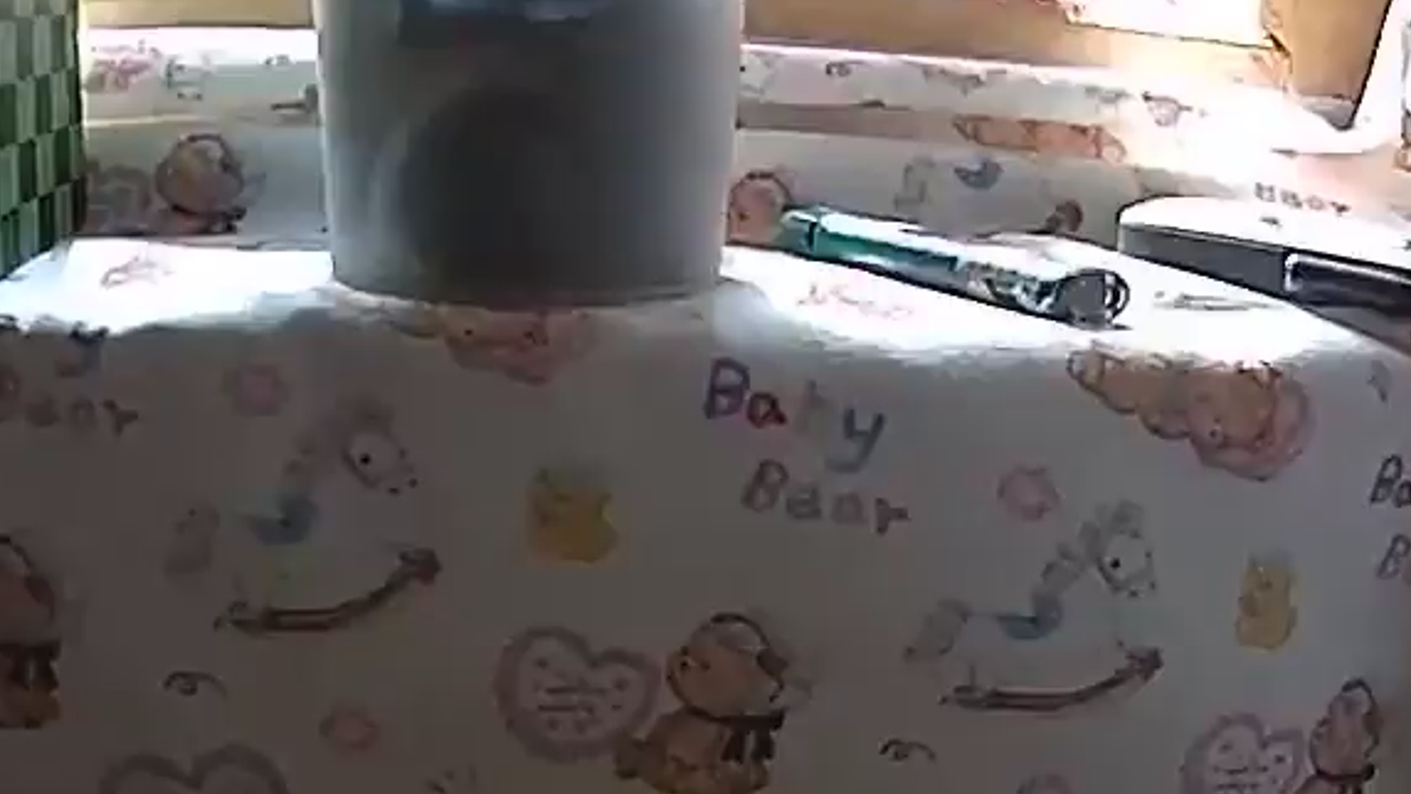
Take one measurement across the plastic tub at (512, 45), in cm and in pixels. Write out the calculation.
Physical span ≈ 7.6 cm
Endpoints: (319, 31), (737, 62)
Span in pixels = √((737 - 319)² + (62 - 31)²) = 419 px
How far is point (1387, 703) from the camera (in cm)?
27.3
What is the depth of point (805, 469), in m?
0.251
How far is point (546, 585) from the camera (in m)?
0.265
